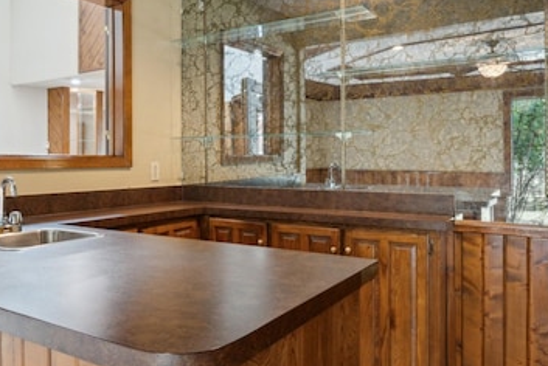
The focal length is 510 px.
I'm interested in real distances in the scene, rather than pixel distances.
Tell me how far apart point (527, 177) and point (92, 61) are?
4.02m

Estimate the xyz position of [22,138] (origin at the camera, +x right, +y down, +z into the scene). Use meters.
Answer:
(-3.39, -0.59, 6.46)

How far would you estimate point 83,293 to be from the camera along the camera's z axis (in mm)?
1115

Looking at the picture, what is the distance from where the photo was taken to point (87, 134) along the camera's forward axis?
6247mm

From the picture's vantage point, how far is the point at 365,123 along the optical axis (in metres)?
2.94

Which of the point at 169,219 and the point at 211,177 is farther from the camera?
the point at 211,177

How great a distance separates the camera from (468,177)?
8.91 feet

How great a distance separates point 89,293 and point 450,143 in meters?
2.15

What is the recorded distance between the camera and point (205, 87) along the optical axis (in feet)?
11.5

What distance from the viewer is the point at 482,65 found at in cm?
266

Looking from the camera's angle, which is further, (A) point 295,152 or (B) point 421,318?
(A) point 295,152

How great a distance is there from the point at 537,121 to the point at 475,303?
0.89 metres

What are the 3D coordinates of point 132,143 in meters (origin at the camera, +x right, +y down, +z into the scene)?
(-0.91, -0.25, 3.17)

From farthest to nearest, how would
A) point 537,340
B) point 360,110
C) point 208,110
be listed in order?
point 208,110, point 360,110, point 537,340

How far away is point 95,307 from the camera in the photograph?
1.02 meters

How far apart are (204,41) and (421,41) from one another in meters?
1.43

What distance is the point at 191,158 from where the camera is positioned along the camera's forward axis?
3.57m

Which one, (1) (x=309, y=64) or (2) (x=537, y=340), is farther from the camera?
(1) (x=309, y=64)

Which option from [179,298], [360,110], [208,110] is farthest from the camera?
[208,110]

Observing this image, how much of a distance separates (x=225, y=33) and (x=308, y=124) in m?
0.84

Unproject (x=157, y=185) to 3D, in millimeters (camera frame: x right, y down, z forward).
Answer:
(-796, 14, 3386)

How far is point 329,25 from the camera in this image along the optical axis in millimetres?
3020

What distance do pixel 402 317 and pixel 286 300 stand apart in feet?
5.08
